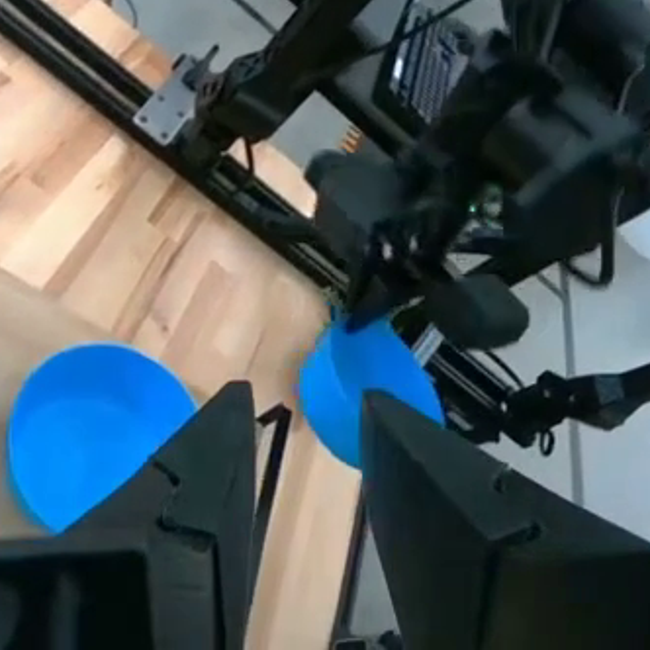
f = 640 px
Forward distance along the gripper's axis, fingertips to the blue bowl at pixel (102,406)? 26.7 cm
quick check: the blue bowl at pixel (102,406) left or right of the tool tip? left
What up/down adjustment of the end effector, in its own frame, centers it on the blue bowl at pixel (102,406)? 14.7 cm down
